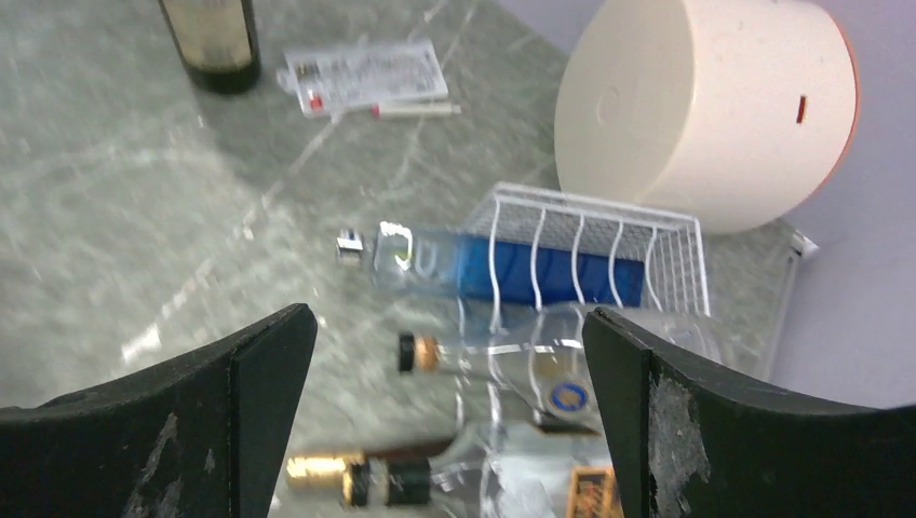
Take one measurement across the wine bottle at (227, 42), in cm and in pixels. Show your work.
Real size ≈ 7.1 cm
Endpoints: (177, 50), (256, 38)
Apparent size = √((256 − 177)² + (50 − 38)²) = 80 px
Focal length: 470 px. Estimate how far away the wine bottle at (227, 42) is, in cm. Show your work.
Depth = focal length × real size ÷ apparent size = 470 × 7.1 ÷ 80 = 41.7 cm
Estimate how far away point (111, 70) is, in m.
0.461
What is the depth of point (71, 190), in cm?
42.1
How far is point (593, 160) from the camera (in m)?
0.486
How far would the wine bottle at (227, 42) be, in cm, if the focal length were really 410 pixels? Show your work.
Depth = focal length × real size ÷ apparent size = 410 × 7.1 ÷ 80 = 36.4 cm
